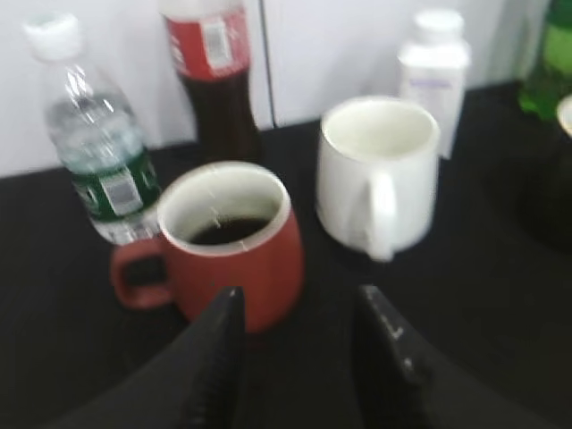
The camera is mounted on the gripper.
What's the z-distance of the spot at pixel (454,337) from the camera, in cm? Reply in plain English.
The spot at pixel (454,337) sits 27 centimeters from the camera.

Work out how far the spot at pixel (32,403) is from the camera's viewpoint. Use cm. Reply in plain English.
The depth of the spot at pixel (32,403) is 26 centimeters.

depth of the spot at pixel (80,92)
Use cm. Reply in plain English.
The spot at pixel (80,92) sits 28 centimeters from the camera.

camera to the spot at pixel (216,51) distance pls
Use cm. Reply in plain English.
Looking through the camera, the spot at pixel (216,51) is about 32 centimeters away.

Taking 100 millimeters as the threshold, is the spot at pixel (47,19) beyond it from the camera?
Yes.

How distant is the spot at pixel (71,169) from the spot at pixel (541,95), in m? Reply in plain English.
The distance from the spot at pixel (541,95) to the spot at pixel (71,169) is 0.43 meters.

